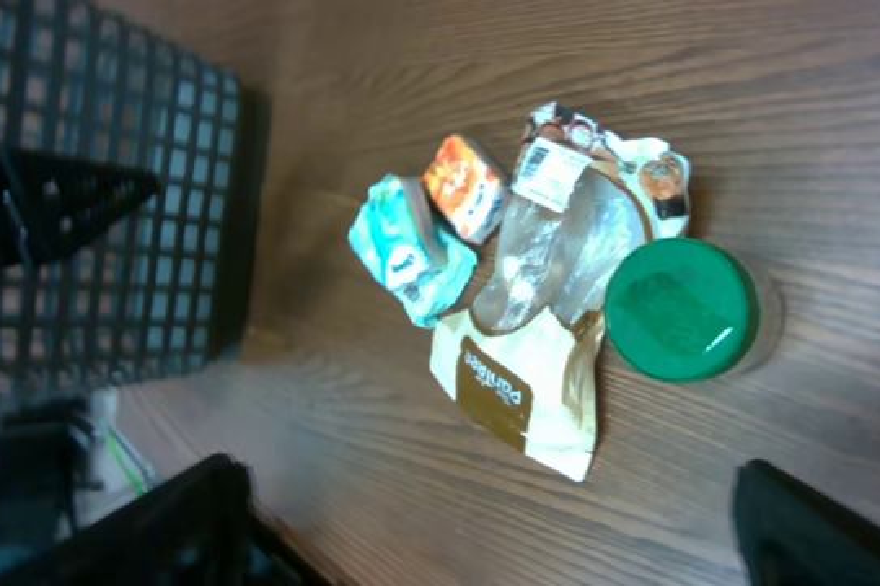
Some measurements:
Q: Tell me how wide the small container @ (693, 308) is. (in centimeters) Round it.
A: 6 centimeters
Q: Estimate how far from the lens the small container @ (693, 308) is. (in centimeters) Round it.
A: 23 centimeters
